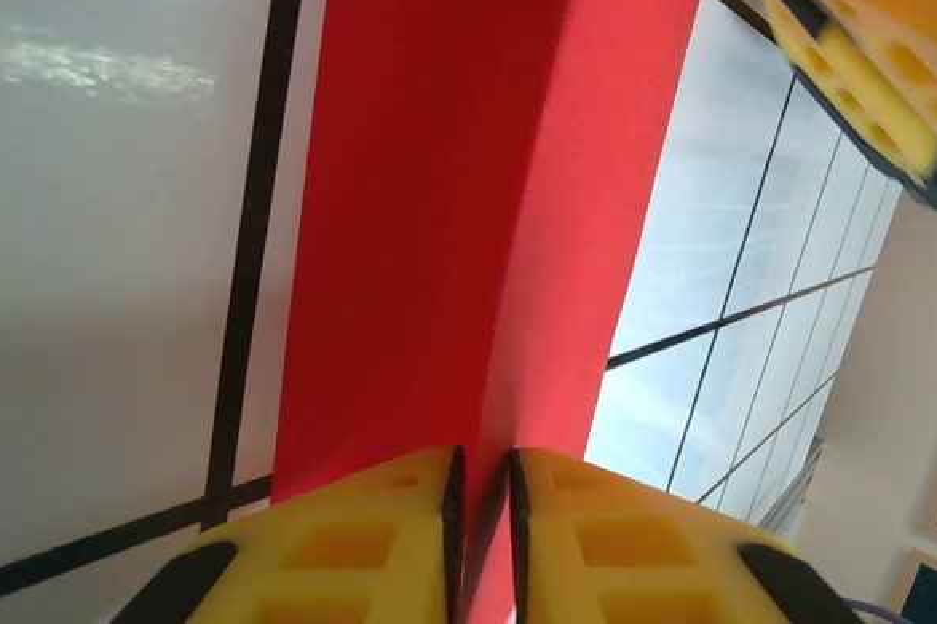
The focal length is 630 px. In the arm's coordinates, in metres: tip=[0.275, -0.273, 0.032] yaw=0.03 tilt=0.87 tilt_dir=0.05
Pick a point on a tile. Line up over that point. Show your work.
Tile: pixel (735, 77)
Going straight down, the gripper lands at: (488, 474)
Error right in the picture ~ 0.133 m
Error up in the picture ~ 0.036 m
Picture right, in the arm's axes = (cos(yaw), sin(yaw)) = (cos(0.03), sin(0.03)) = (1.000, 0.030)
Picture up, in the arm's axes = (-sin(yaw), cos(yaw)) = (-0.030, 1.000)
Move = error right * picture right + error up * picture up = 0.133 * (1.000, 0.030) + 0.036 * (-0.030, 1.000) = (0.132, 0.040) m
Goal = tip + move = (0.275, -0.273) + (0.132, 0.040) = (0.407, -0.233) m
Distance to move = sqrt(0.132**2 + 0.040**2) = 0.138 m
Lined up already (within 0.02 m)? 0.138 >= 0.02, so no
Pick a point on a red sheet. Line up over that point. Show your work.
Red sheet: pixel (511, 2)
Going straight down, the gripper lands at: (488, 474)
Error right in the picture ~ 0.006 m
Error up in the picture ~ 0.065 m
Picture right, in the arm's axes = (cos(yaw), sin(yaw)) = (cos(0.03), sin(0.03)) = (1.000, 0.030)
Picture up, in the arm's axes = (-sin(yaw), cos(yaw)) = (-0.030, 1.000)
Move = error right * picture right + error up * picture up = 0.006 * (1.000, 0.030) + 0.065 * (-0.030, 1.000) = (0.004, 0.065) m
Goal = tip + move = (0.275, -0.273) + (0.004, 0.065) = (0.279, -0.208) m
Distance to move = sqrt(0.004**2 + 0.065**2) = 0.065 m
Lined up already (within 0.02 m)? 0.065 >= 0.02, so no
